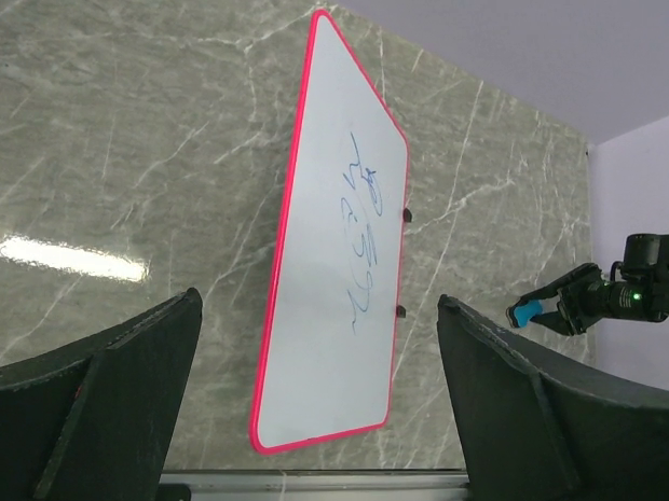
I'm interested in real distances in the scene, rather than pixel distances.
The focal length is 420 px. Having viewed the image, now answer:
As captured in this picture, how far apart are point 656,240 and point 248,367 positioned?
0.575m

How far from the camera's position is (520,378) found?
82 millimetres

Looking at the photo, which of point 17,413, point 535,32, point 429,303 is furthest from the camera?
point 535,32

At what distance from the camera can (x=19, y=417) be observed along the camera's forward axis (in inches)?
2.57

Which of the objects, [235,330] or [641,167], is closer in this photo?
[235,330]

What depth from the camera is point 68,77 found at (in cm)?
48.4

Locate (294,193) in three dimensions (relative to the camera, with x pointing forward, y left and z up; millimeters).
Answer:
(371, 35, 50)

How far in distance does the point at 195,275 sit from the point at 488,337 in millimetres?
456

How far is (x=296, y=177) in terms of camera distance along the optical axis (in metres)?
0.375

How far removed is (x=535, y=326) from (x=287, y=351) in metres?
0.583

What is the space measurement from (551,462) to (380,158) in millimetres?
513

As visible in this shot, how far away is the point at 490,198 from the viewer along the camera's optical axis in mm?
777

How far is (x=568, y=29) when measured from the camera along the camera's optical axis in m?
0.701

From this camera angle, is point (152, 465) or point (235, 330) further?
point (235, 330)

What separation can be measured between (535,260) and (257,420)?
66.8cm

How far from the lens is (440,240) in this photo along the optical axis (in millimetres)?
701

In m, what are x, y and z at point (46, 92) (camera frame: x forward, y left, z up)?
(0.471, 0.323, 0.178)

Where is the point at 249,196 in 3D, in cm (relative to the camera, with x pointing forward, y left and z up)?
(55.9, 11.2, 7.1)

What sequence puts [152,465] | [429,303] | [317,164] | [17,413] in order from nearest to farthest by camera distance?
[17,413]
[152,465]
[317,164]
[429,303]

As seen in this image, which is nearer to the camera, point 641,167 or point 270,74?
point 270,74

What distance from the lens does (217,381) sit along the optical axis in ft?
1.631

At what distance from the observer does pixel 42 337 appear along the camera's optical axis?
1.400ft

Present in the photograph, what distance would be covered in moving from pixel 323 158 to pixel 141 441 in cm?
34.4
